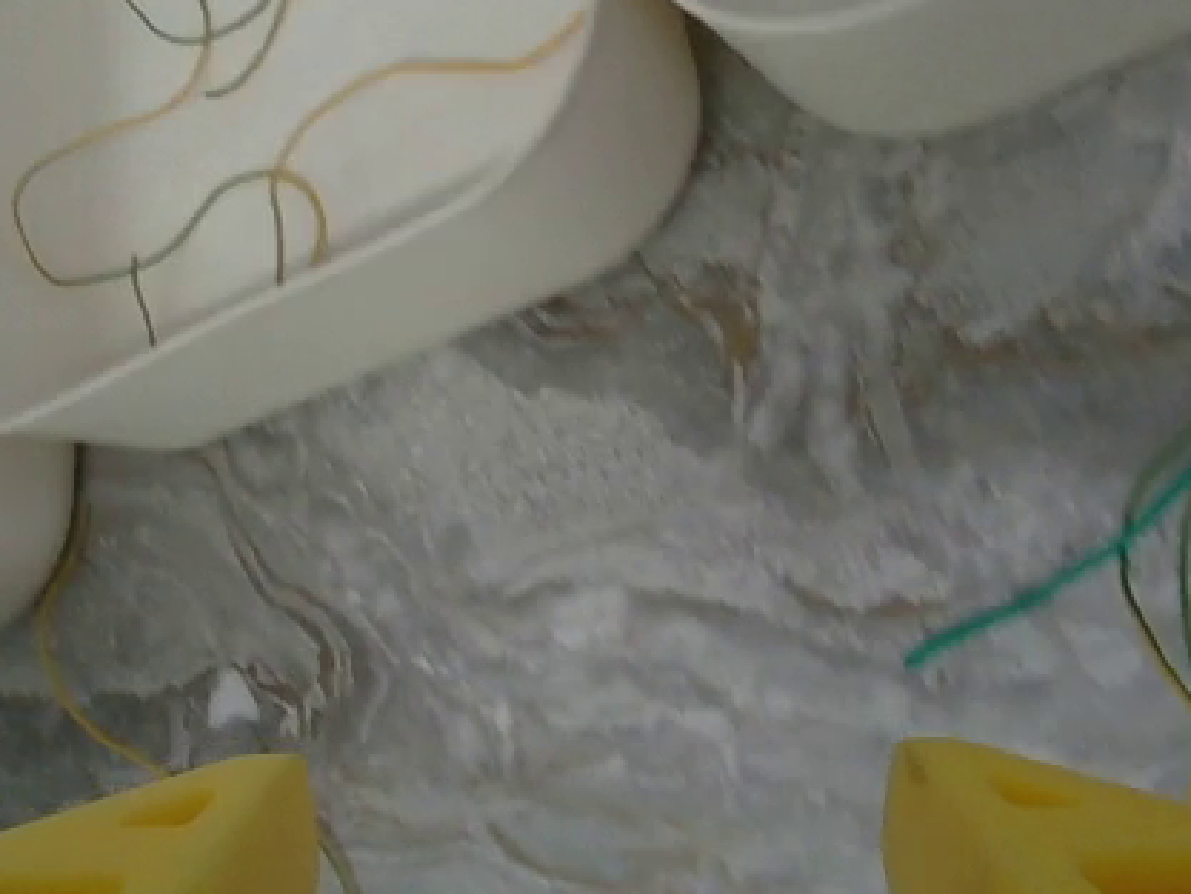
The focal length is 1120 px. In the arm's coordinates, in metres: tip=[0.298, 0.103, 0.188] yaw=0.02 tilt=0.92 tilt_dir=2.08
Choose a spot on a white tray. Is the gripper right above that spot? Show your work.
White tray: at (478, 192)
Spot straight below the gripper: (1034, 769)
Offset right in the picture: about -0.084 m
Offset up in the picture: about 0.123 m
Picture right, in the arm's axes = (cos(yaw), sin(yaw)) = (cos(0.02), sin(0.02)) = (1.000, 0.020)
Picture up, in the arm's axes = (-sin(yaw), cos(yaw)) = (-0.020, 1.000)
Move = offset right * picture right + offset up * picture up = -0.084 * (1.000, 0.020) + 0.123 * (-0.020, 1.000) = (-0.086, 0.121) m
Target = tip + move = (0.298, 0.103) + (-0.086, 0.121) = (0.212, 0.224) m
Length of the move = sqrt((-0.086)^2 + 0.121^2) = 0.148 m
Lined up (within 0.02 m)? 0.148 >= 0.02, so no
